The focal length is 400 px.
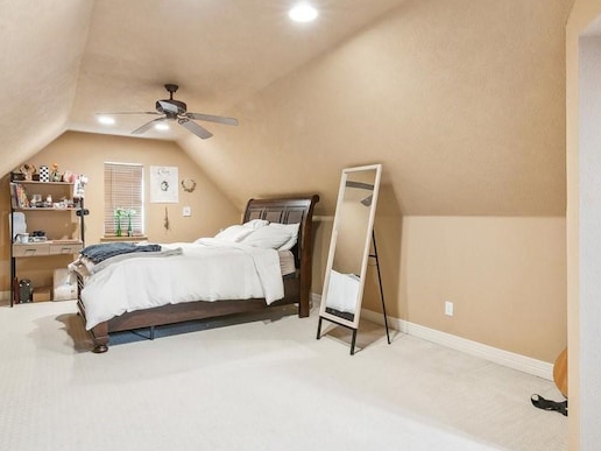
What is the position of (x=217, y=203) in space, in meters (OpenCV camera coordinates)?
(-1.47, -0.39, 7.12)

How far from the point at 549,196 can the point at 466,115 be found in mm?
791

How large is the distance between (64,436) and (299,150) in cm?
322

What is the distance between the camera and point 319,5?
2409 mm

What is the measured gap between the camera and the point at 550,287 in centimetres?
289

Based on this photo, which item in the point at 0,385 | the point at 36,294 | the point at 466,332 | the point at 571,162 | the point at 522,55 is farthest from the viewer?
the point at 36,294

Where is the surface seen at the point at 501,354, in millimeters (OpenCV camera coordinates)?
(1564, 1004, 3177)

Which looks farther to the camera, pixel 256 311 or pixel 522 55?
pixel 256 311

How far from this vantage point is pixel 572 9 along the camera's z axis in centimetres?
179

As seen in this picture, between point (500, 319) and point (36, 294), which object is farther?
point (36, 294)

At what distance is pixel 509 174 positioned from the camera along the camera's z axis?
9.29 feet

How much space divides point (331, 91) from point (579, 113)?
2.01 meters

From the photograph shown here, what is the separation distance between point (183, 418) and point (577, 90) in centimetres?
257

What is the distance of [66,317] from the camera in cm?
454

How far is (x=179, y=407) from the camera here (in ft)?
8.01

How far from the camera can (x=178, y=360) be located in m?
3.22

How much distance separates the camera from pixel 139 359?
3251mm

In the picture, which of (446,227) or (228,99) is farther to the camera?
(228,99)

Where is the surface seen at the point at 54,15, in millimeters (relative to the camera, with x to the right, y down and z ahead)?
(-1300, -1107, 2106)

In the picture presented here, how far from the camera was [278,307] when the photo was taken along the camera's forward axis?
4.78m

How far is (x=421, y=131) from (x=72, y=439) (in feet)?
9.62

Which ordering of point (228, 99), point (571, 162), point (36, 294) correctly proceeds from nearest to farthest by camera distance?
point (571, 162), point (228, 99), point (36, 294)

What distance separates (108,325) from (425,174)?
9.74 feet
